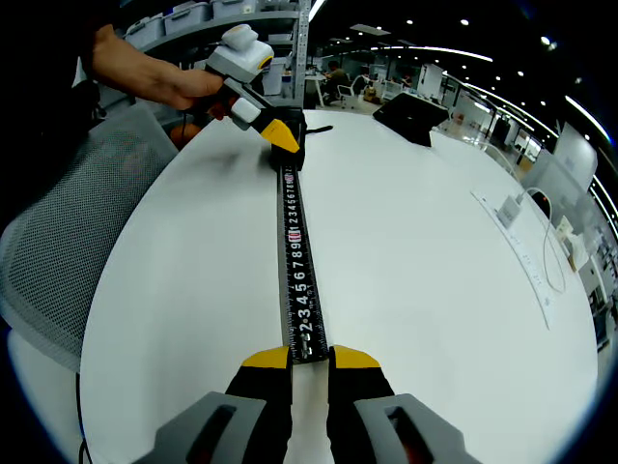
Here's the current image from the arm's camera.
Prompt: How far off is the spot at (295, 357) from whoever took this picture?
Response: Somewhere near 10.7 cm.

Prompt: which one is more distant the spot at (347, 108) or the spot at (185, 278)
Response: The spot at (347, 108) is deeper.

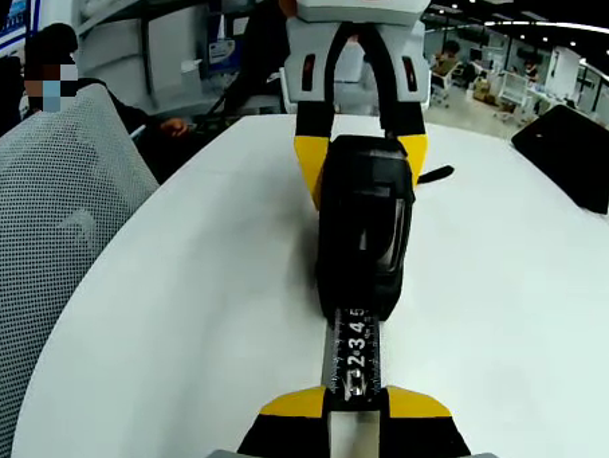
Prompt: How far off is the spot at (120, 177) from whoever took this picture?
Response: Somewhere near 27.6 cm.

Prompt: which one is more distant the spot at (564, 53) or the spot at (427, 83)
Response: The spot at (564, 53) is deeper.

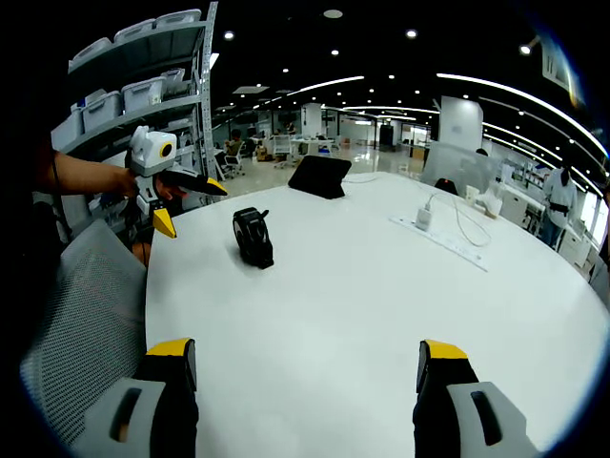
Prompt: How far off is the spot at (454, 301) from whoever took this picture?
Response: Somewhere near 25.2 cm.

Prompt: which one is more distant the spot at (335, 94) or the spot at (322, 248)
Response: The spot at (335, 94) is deeper.

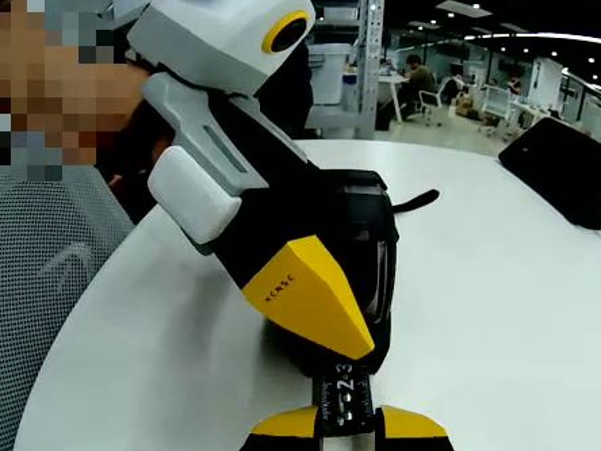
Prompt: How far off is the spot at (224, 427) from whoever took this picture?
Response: Somewhere near 11.4 cm.

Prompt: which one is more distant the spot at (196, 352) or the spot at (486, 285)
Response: The spot at (486, 285) is deeper.

